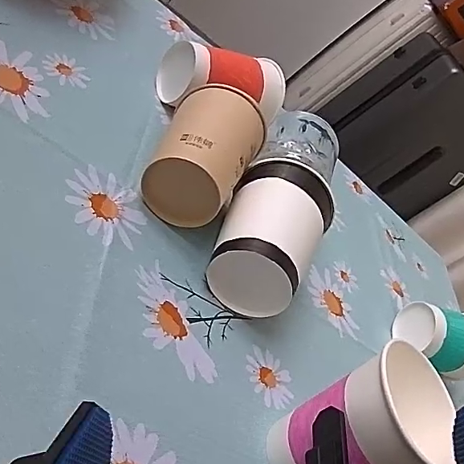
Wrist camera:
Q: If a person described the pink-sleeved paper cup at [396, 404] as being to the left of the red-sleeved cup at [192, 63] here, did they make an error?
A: yes
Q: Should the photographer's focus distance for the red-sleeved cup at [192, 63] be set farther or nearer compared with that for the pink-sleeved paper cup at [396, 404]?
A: farther
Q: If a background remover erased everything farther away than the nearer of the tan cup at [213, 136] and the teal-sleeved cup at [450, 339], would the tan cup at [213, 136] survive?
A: yes
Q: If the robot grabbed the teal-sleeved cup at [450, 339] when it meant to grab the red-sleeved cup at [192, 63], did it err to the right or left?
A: right
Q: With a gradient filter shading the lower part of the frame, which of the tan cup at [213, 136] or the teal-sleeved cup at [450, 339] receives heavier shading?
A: the teal-sleeved cup
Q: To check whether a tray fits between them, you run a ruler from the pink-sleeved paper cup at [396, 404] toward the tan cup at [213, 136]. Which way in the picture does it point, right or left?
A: left
